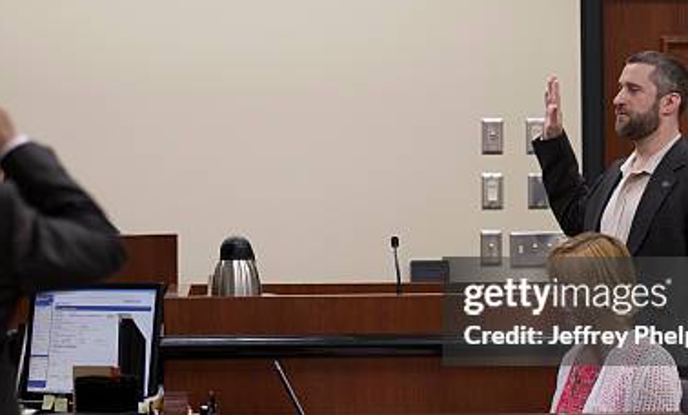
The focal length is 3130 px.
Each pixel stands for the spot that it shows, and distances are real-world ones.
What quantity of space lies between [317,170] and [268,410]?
403 cm

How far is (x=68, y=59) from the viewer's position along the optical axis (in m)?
11.9

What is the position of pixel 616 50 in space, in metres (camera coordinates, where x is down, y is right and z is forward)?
(-0.61, 1.05, 12.08)

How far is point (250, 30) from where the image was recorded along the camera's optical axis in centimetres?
1190

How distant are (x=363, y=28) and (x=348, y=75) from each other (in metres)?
0.19

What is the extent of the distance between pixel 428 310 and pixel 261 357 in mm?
469

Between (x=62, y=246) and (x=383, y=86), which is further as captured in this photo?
(x=383, y=86)

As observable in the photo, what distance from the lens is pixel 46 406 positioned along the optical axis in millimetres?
7313

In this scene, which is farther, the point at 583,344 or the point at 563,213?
the point at 563,213

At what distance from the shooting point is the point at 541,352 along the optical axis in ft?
26.4

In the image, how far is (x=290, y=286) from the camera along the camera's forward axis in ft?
37.9

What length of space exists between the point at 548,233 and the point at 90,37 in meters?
1.90

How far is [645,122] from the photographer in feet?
28.9

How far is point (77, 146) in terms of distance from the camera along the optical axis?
11.9 m

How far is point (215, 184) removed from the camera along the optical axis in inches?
471

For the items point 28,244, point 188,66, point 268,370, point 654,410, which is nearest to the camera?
point 28,244

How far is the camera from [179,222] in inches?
470

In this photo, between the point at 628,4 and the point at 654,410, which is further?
the point at 628,4

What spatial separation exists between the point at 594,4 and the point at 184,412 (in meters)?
5.21

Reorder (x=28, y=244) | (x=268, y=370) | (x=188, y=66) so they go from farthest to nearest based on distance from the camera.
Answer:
(x=188, y=66) → (x=268, y=370) → (x=28, y=244)

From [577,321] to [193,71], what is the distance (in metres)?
5.13

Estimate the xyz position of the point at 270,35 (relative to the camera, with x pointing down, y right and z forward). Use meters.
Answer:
(-0.65, -0.28, 11.90)

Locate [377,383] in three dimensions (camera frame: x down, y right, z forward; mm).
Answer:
(449, 86, 8009)
